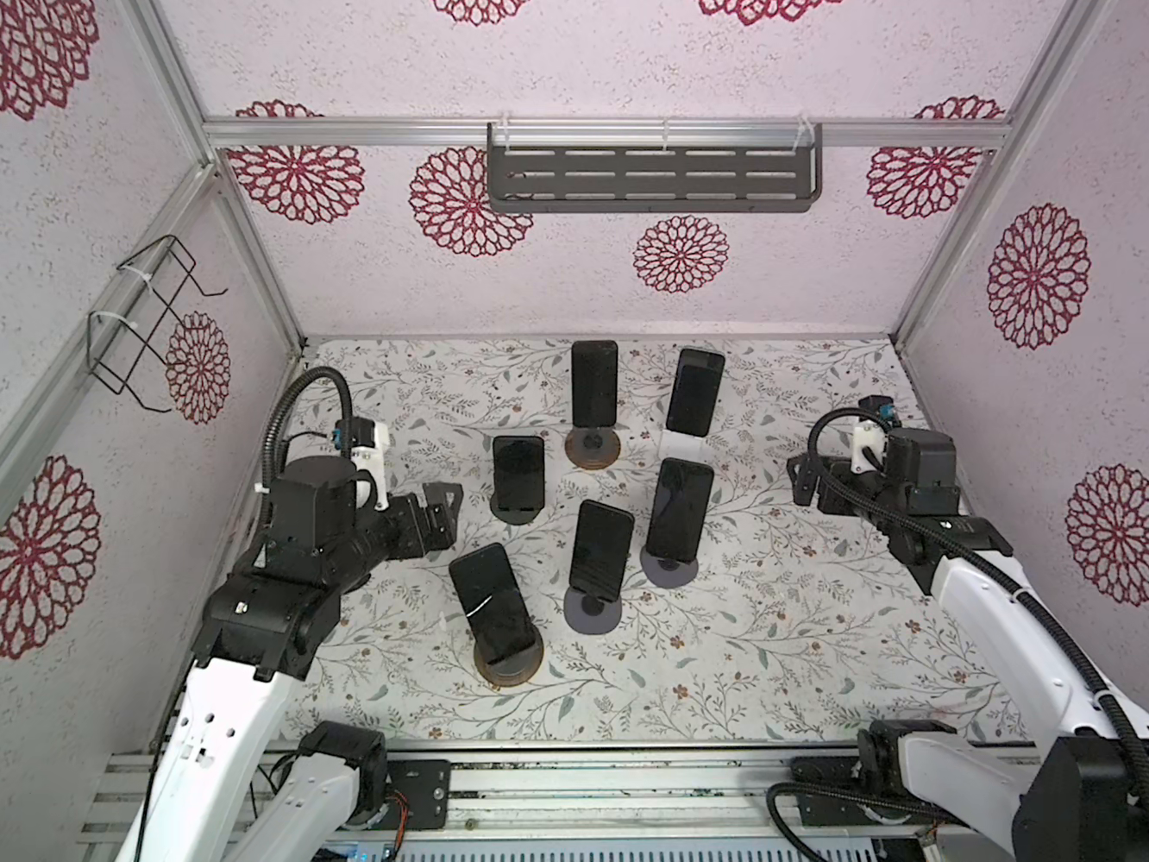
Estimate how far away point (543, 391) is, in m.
1.161
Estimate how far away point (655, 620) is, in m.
0.892
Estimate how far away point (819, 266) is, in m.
1.169
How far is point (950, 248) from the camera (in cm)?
110.0
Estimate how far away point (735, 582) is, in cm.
92.7
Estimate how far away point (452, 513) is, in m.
0.680
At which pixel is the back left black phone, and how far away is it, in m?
(594, 374), 0.994 m
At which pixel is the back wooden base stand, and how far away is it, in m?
(589, 448), 1.074 m
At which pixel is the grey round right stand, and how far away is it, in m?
(664, 571), 0.937 m
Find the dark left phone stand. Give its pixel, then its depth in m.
(513, 508), 0.962 m
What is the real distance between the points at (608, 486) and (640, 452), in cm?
8.7
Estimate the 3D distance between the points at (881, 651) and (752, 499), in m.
0.272
